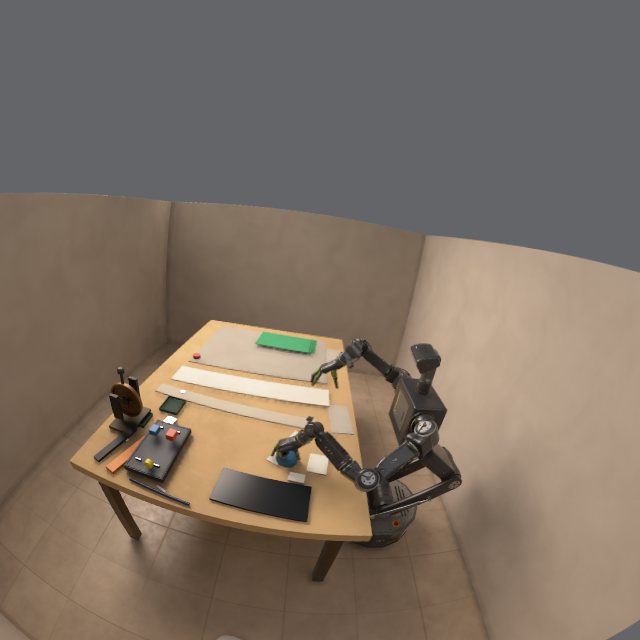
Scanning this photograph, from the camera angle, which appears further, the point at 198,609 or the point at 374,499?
the point at 374,499

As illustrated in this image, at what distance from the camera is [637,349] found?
575 millimetres

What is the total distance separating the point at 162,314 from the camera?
10.991 ft

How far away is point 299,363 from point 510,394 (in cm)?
146.1

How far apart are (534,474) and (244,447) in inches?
57.33

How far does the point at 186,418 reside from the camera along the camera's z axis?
1294 mm

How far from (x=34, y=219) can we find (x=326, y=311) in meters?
3.09

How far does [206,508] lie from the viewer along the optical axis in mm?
836

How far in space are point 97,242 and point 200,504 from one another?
2259 millimetres

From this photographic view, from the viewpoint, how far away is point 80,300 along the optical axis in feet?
5.83

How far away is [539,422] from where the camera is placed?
3.517 feet

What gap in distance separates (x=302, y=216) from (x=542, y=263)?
8.211 ft

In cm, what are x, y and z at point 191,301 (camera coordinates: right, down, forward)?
(-165.3, -23.8, 339.6)

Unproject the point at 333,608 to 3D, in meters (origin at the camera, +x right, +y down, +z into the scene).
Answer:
(0.072, 1.531, 0.948)

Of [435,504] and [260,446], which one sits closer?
[260,446]

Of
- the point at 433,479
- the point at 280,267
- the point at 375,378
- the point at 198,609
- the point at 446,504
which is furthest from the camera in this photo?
the point at 375,378

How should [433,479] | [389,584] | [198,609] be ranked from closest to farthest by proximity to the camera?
[198,609] → [389,584] → [433,479]

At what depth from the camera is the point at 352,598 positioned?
1.01 meters

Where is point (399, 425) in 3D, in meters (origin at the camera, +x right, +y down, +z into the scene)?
(0.375, 0.497, 1.240)

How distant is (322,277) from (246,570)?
2926 millimetres

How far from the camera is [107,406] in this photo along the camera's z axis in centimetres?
208.5

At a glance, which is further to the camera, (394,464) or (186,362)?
(186,362)

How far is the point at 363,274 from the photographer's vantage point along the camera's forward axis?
327.9 centimetres
